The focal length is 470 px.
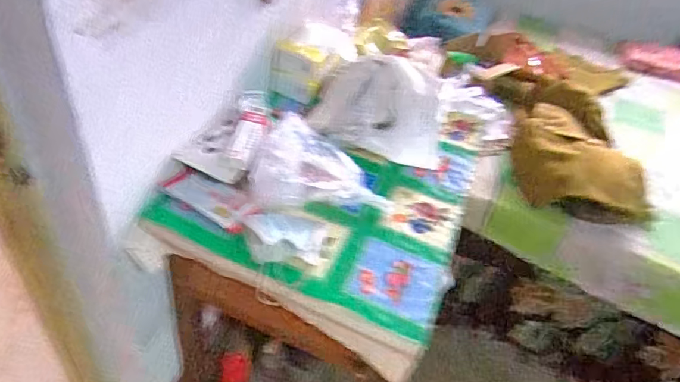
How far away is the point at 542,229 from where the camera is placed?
3.908ft

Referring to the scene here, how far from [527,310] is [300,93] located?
0.87m

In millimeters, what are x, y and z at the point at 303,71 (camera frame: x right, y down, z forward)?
(-77, -254, 976)

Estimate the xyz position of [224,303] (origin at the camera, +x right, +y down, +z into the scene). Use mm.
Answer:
(-206, 199, 823)

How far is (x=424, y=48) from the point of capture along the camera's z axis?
1.48 m

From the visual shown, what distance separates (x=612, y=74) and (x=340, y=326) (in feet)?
5.13

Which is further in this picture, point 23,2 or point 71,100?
point 71,100

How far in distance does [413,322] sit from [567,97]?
106.7cm

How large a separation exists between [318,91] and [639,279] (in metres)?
0.89

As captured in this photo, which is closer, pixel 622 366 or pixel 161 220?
pixel 161 220

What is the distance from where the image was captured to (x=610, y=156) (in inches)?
46.92

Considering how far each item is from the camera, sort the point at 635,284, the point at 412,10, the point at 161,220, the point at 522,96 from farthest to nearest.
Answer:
the point at 412,10 > the point at 522,96 > the point at 635,284 > the point at 161,220

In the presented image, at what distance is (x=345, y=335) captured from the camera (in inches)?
27.02

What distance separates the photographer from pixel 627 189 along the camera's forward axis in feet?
3.78

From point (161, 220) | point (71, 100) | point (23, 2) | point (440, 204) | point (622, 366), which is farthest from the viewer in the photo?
point (622, 366)

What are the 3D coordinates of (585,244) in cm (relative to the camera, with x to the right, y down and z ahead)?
(60.4, 13.2, 119.0)

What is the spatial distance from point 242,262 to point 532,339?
104.4cm

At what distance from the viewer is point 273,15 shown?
875 mm

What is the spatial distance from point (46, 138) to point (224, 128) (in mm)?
303

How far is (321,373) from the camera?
50.67 inches

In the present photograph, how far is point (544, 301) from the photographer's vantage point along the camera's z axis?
129.3cm

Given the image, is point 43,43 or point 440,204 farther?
point 440,204

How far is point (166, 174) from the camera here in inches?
29.75
